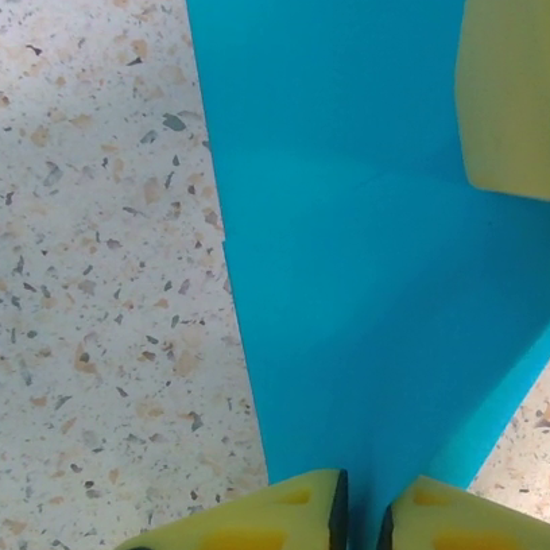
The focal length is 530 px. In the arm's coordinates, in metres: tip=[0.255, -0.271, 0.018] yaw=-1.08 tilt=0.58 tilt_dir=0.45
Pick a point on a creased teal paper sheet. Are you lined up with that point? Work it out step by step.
Creased teal paper sheet: pixel (406, 297)
Spot straight below the gripper: (361, 487)
Gap right in the image ≈ 0.008 m
Gap up in the image ≈ 0.036 m
Image right, in the arm's axes = (cos(yaw), sin(yaw)) = (cos(-1.08), sin(-1.08)) = (0.471, -0.882)
Image up, in the arm's axes = (-sin(yaw), cos(yaw)) = (0.882, 0.471)
Move = gap right × image right + gap up × image up = 0.008 × (0.471, -0.882) + 0.036 × (0.882, 0.471) = (0.036, 0.010) m
Target = tip + move = (0.255, -0.271) + (0.036, 0.010) = (0.291, -0.261) m
Distance to move = √(0.036² + 0.010²) = 0.037 m
Lined up (within 0.02 m)? 0.037 ≥ 0.02, so no
